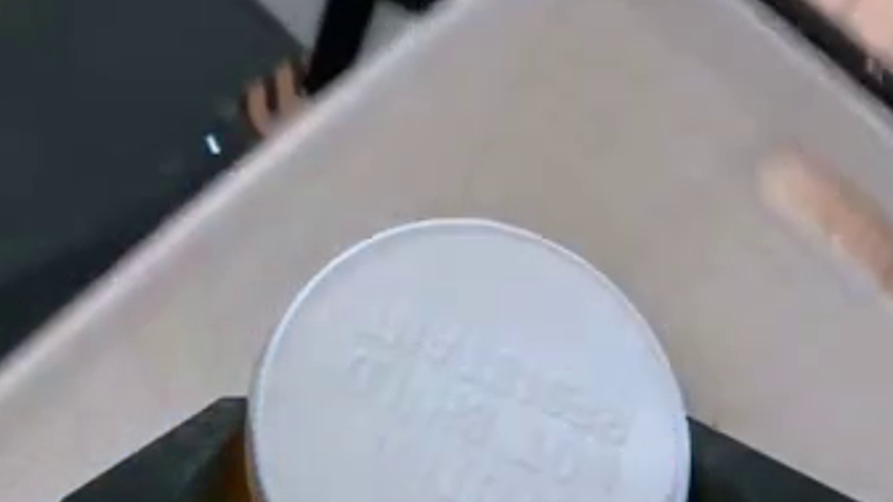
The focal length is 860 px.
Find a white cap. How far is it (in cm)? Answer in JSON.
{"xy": [469, 447], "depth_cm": 8.6}
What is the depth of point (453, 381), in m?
0.09
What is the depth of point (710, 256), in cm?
35.4
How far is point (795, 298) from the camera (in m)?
0.34
